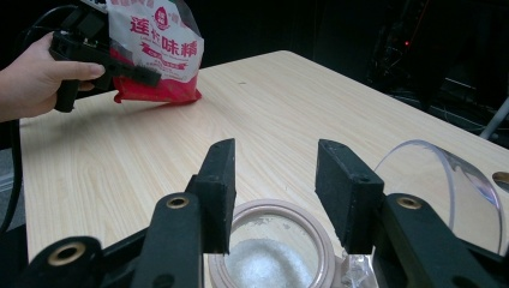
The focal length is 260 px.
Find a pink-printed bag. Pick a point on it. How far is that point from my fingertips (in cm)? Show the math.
Where the fingertips would meet: pixel (274, 158), depth ≈ 11.2 cm
Pink-printed bag: pixel (156, 39), depth ≈ 36.7 cm
Forward = object depth − fingertip depth = 36.7 − 11.2 = 25.5 cm
Right of the fingertips ≈ -14.6 cm
Down from the fingertips ≈ -15.5 cm
Total distance = √(forward² + right² + down²) = √(25.5² + (-14.6)² + (-15.5)²) = 33.2 cm
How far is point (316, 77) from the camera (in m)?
0.585
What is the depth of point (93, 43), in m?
0.346
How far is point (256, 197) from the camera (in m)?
0.314
